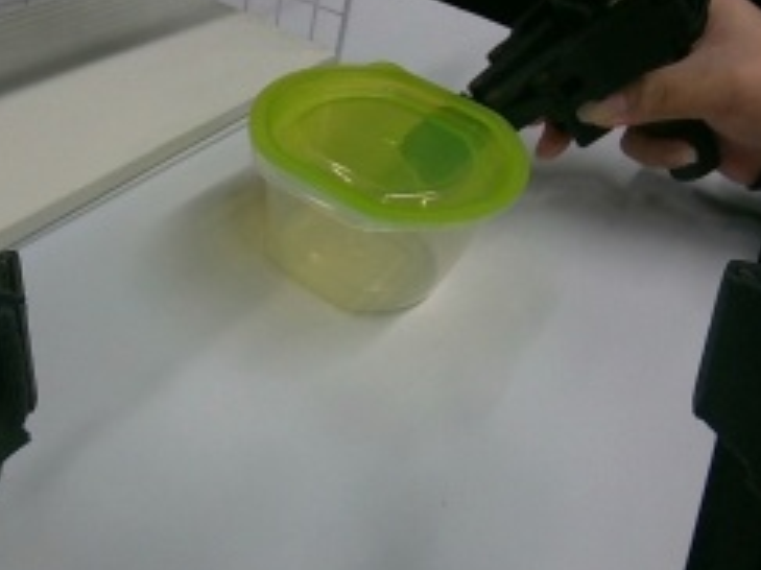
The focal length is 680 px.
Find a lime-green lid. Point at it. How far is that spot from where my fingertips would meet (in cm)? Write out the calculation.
Where the fingertips would meet: pixel (358, 302), depth ≈ 11.4 cm
Lime-green lid: pixel (389, 148), depth ≈ 28.5 cm
Forward = object depth - fingertip depth = 28.5 - 11.4 = 17.1 cm
Right of the fingertips ≈ 2.8 cm
Down from the fingertips ≈ -5.3 cm
Straight-line distance = √(forward² + right² + down²) = √(17.1² + 2.8² + (-5.3)²) = 18.1 cm
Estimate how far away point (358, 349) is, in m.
0.255
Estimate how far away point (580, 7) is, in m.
0.285
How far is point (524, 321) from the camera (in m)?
0.282
